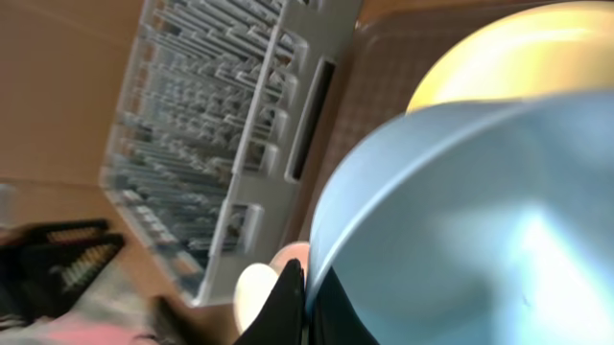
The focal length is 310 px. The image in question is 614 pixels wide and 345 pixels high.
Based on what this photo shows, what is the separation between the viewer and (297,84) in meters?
0.34

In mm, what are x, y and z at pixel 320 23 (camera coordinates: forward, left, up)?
(343, -19, 163)

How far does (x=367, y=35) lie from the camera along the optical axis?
0.35m

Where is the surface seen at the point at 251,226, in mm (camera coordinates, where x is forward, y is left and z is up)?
(357, 60, -64)

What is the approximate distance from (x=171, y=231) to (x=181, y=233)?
0.02 m

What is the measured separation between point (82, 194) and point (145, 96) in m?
0.33

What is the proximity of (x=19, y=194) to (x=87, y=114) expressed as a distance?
235 millimetres

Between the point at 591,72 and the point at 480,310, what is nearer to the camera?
the point at 480,310

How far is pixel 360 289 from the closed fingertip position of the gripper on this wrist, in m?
0.05

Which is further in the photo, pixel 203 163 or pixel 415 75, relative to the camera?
pixel 203 163

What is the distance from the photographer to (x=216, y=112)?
1.748 feet

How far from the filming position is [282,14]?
31.2cm

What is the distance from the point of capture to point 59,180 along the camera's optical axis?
748mm

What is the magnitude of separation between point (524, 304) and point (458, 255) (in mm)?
33

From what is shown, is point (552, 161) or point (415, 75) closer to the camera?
point (552, 161)

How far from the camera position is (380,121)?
12.81 inches

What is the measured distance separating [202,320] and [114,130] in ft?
1.41

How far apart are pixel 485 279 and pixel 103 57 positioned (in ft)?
2.96

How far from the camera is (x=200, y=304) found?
0.34m

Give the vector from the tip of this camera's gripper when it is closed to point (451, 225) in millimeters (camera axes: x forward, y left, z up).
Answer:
(45, -66, 10)

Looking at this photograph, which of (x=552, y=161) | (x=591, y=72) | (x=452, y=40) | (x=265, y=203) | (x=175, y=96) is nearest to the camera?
(x=552, y=161)

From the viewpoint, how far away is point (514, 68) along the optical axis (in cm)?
24.5

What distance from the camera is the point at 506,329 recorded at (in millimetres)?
135

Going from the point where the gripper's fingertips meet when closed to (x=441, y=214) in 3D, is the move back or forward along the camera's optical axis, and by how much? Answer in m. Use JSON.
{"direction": "forward", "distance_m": 0.042}

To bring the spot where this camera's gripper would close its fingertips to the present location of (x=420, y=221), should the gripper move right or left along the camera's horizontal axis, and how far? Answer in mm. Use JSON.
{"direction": "right", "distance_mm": 51}

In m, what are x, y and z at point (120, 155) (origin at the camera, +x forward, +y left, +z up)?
(0.665, 0.395, 0.033)

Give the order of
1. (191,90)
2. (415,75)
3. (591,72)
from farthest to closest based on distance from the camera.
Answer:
(191,90)
(415,75)
(591,72)
